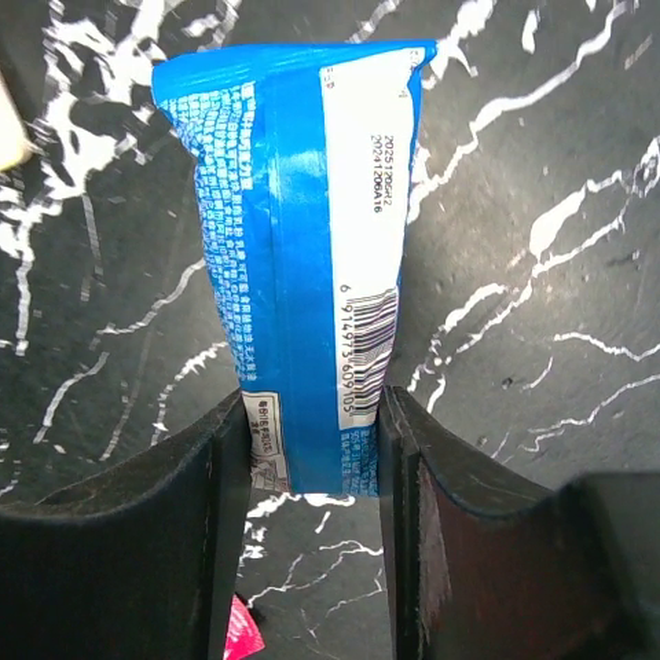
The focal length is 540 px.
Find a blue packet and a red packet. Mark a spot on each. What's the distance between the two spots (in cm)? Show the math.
Blue packet: pixel (299, 134), depth ~ 10.9 cm
Red packet: pixel (244, 635), depth ~ 23.7 cm
Offset in the image plane ~ 17.7 cm
Depth offset = 23.7 - 10.9 = 12.8 cm
Total distance = sqrt(offset in the image plane**2 + depth offset**2) = sqrt(17.7**2 + 12.8**2) = 21.8 cm
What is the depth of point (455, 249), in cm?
19.7
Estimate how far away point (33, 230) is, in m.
0.209
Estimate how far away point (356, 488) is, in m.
0.135
